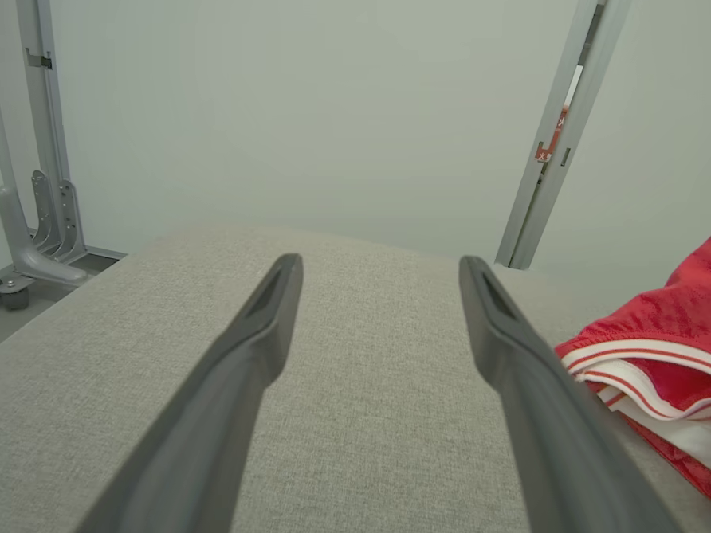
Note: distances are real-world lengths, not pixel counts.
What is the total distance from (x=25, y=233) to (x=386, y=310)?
86.7 centimetres

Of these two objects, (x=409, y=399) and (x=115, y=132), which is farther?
(x=115, y=132)

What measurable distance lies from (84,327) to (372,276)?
0.872ft

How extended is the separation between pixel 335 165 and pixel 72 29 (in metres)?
0.575

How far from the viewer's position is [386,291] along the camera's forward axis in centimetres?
40.1

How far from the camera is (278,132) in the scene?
767mm

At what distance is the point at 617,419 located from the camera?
285 mm

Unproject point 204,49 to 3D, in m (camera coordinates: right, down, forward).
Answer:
(-0.283, -0.409, 0.715)

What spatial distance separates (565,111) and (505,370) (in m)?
0.760

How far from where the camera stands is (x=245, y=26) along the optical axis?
685 mm

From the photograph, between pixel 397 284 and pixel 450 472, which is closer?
pixel 450 472

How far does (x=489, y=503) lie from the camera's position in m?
0.226

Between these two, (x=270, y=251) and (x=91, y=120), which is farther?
(x=91, y=120)

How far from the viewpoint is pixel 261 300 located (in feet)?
0.295

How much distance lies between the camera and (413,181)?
771mm

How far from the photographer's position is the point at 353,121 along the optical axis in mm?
735

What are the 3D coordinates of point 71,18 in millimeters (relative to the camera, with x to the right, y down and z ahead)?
(-549, -479, 721)
